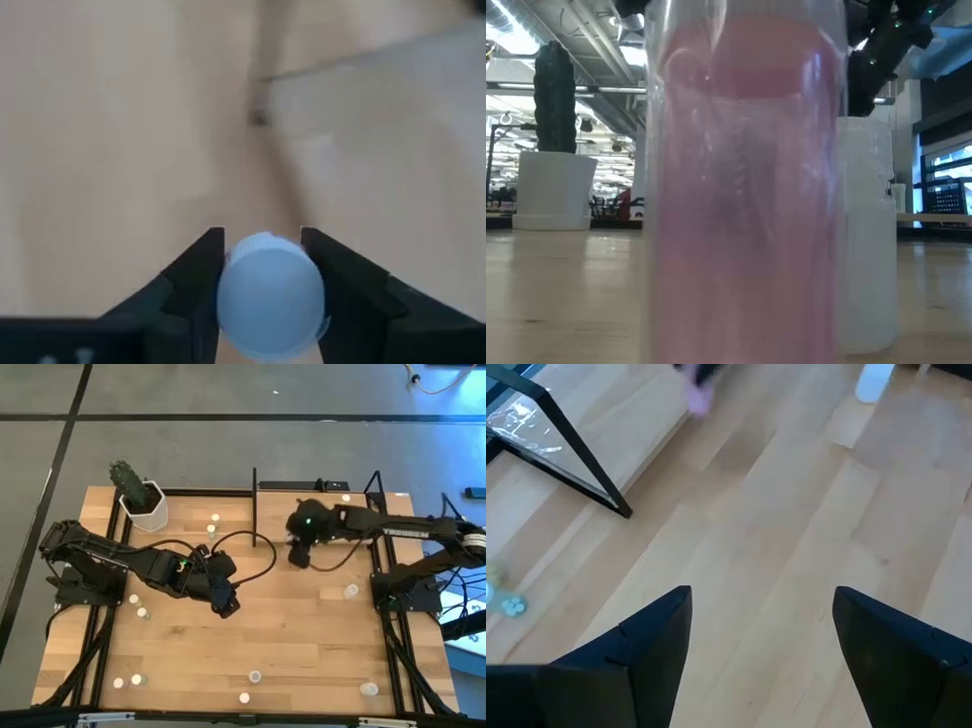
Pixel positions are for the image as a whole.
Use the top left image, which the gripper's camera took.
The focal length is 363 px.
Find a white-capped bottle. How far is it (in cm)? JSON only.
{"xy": [270, 296], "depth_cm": 8.3}
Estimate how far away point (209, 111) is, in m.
0.269
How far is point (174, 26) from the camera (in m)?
0.286
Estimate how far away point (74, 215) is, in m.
0.249
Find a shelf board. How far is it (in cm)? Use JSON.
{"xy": [429, 118], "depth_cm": 22.2}
